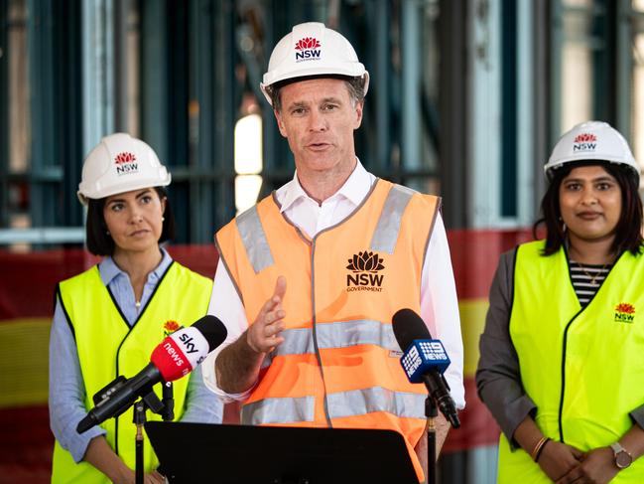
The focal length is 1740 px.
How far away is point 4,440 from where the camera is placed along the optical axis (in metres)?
7.33

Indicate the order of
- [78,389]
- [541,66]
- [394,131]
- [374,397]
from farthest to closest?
[394,131] > [541,66] > [78,389] > [374,397]

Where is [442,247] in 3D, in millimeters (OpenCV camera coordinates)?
(315, 16, 4573)

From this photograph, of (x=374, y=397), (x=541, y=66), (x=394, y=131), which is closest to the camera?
(x=374, y=397)

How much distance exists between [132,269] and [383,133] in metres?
9.73

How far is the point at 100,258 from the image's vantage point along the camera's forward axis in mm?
7504

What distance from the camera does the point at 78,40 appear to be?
30.8 ft

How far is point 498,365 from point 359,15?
11003mm

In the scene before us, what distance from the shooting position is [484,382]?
621cm

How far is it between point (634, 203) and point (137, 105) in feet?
39.4

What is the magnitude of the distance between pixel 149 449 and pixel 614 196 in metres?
1.82

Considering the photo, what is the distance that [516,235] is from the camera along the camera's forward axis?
996cm

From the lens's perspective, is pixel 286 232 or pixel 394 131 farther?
pixel 394 131

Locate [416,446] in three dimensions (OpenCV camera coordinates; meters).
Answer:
(0.24, 0.53, 4.49)

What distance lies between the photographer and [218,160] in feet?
52.5

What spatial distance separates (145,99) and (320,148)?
11778mm

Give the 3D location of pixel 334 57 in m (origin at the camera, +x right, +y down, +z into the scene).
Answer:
(0.03, -0.47, 4.49)

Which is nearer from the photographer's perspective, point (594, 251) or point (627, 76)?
point (594, 251)

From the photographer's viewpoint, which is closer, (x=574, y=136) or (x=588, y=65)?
(x=574, y=136)

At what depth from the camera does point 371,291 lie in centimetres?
449

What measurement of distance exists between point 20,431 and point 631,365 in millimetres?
2827

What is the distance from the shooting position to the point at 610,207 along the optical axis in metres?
6.01

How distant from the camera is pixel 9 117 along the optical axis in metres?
18.1
